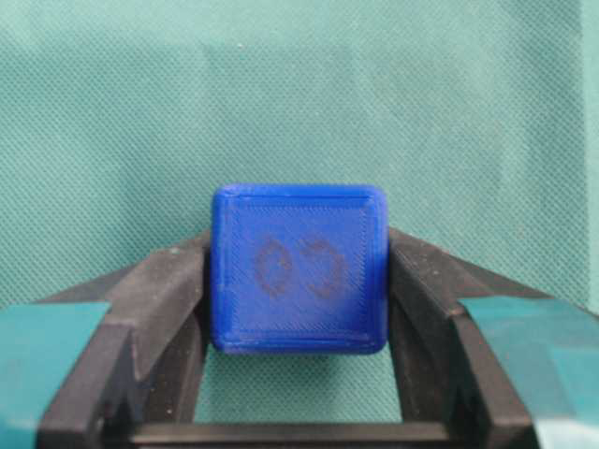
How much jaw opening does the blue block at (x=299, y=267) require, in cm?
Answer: 3.9 centimetres
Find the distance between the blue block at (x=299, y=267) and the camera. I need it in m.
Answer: 0.133 metres
